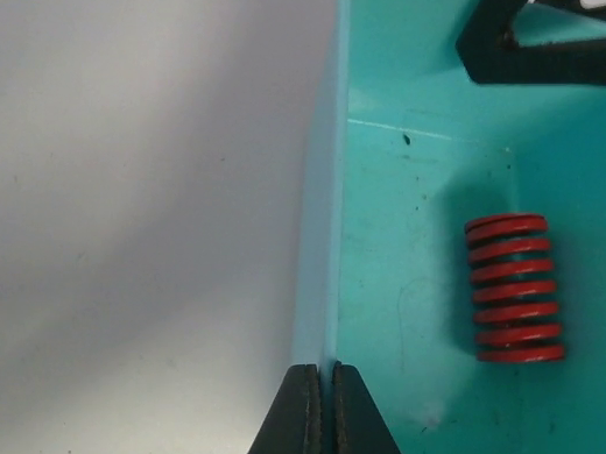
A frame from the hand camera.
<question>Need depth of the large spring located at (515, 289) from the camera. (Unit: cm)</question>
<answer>14.7</answer>
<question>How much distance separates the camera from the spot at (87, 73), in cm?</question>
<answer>16.6</answer>
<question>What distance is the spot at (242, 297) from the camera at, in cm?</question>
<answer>16.6</answer>
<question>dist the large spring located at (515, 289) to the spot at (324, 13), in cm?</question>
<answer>13.2</answer>
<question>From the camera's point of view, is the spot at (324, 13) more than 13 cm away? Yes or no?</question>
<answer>yes</answer>
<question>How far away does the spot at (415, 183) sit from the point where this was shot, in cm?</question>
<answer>17.2</answer>
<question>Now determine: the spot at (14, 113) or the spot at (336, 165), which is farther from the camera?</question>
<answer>spot at (14, 113)</answer>
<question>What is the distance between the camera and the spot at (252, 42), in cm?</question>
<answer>18.1</answer>
